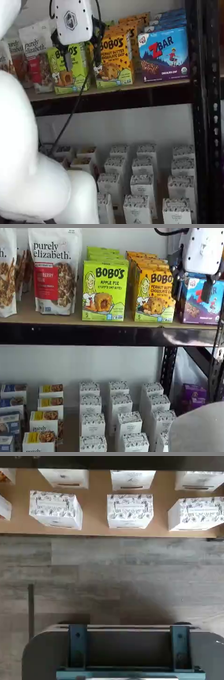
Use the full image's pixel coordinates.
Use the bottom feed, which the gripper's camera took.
(1) What's the camera depth reading for the dark mount near 128,651? I need it in cm.
Solution: 67.4 centimetres.
(2) Pixel 190,483 — depth? I need it in cm.
Solution: 86.2 centimetres.
(3) I'm trying to figure out if pixel 138,539 or pixel 120,512 is closer to the camera. Which?
Solution: Pixel 120,512.
(4) What is the distance between the camera and pixel 110,523? I need it in cm.
Solution: 83.9 centimetres.
(5) I want to know how far pixel 71,617 is from the camera. I need it in cm.
Solution: 100.9 centimetres.
(6) Depth estimate for pixel 103,543, please. I need it in cm.
Solution: 101.4 centimetres.
(7) Give me the depth of pixel 94,540. I need it in cm.
Solution: 101.5 centimetres.
